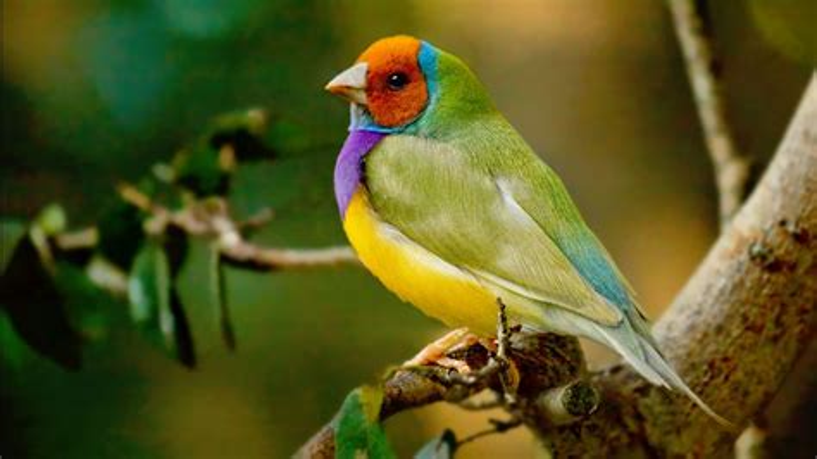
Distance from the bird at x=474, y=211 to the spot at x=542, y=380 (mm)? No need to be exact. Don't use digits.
fifty-eight millimetres
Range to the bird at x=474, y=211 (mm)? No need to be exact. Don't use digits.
five hundred twenty-two millimetres
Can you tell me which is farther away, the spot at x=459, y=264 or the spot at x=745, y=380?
the spot at x=745, y=380
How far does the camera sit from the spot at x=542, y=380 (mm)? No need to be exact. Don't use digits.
five hundred fifty-four millimetres
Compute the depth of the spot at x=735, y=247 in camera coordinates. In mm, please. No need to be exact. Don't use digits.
six hundred twenty-two millimetres
